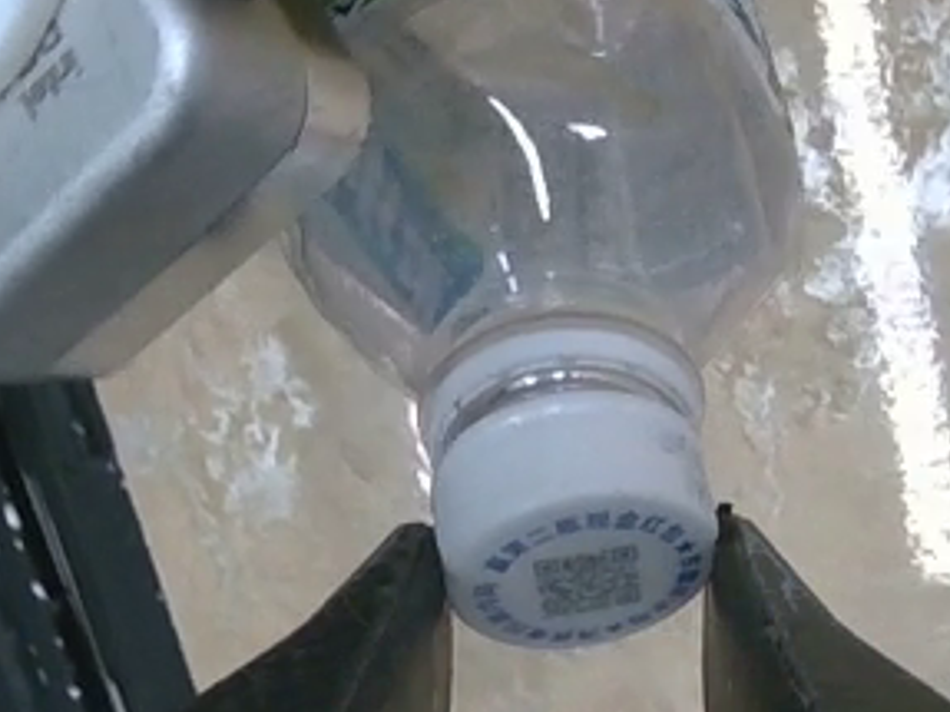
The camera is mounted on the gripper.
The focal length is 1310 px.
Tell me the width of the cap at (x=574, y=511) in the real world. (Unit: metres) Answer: 0.027
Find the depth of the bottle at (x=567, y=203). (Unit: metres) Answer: 0.146
